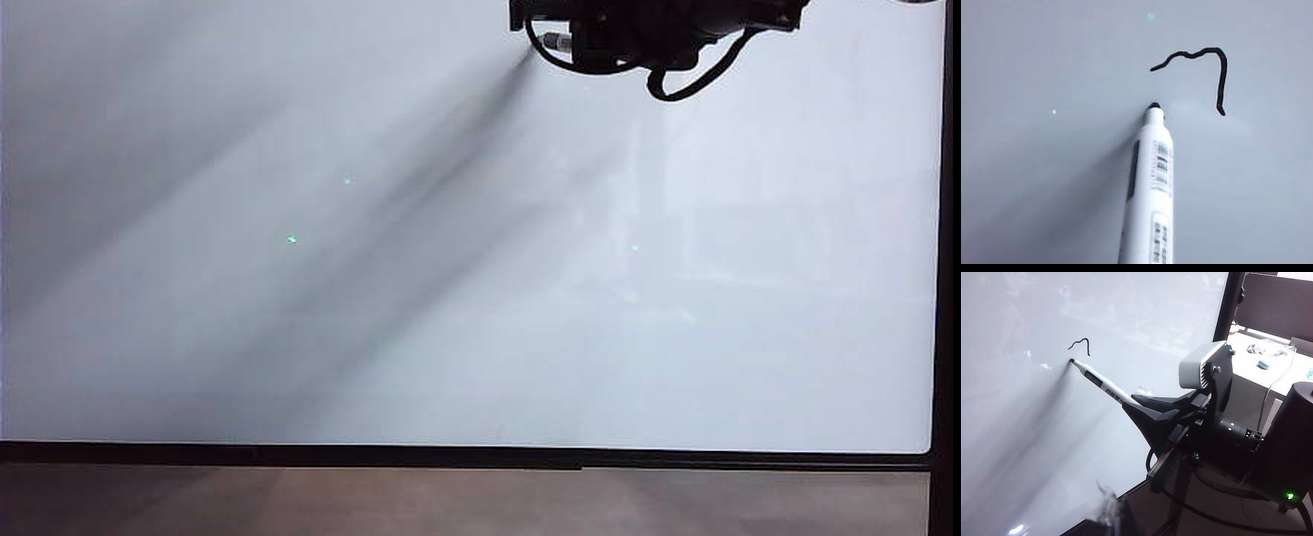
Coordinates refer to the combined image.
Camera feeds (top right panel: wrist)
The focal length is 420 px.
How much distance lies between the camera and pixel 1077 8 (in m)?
0.178

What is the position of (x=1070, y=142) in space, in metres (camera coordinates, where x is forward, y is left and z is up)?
(0.190, 0.029, -0.005)

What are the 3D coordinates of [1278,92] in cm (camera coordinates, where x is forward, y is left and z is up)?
(15.9, -5.4, 1.5)

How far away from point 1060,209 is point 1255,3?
12.2 centimetres

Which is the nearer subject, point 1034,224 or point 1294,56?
point 1294,56

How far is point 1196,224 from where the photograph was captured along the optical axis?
18.4 centimetres

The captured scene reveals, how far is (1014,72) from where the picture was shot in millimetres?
190

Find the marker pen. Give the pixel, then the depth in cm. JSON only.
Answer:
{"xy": [1148, 238], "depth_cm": 10.8}

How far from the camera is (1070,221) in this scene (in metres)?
0.199

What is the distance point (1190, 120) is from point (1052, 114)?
0.060m

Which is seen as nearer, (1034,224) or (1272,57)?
(1272,57)

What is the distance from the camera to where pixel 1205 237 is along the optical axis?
0.604ft

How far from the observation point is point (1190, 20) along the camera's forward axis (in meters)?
0.164

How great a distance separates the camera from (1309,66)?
15.3 cm

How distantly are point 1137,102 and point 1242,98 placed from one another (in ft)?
0.143

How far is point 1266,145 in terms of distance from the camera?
0.545ft

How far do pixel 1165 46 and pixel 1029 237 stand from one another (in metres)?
0.110

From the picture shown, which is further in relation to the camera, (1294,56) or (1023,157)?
(1023,157)
